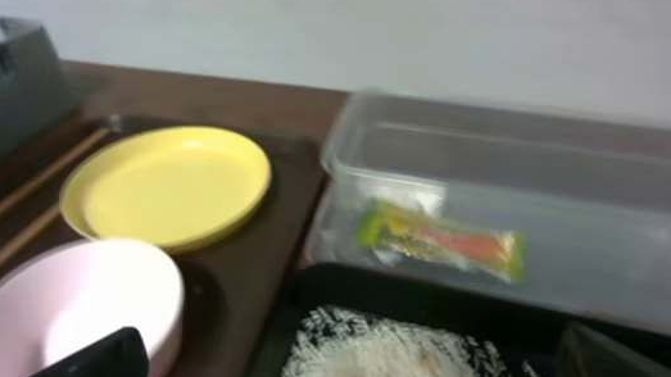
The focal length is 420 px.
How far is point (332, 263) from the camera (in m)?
0.29
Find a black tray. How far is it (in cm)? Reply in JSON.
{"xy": [524, 328], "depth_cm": 27.0}
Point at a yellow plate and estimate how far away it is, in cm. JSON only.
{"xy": [171, 186], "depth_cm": 40.8}
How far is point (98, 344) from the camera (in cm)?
8.5
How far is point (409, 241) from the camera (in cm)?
33.1
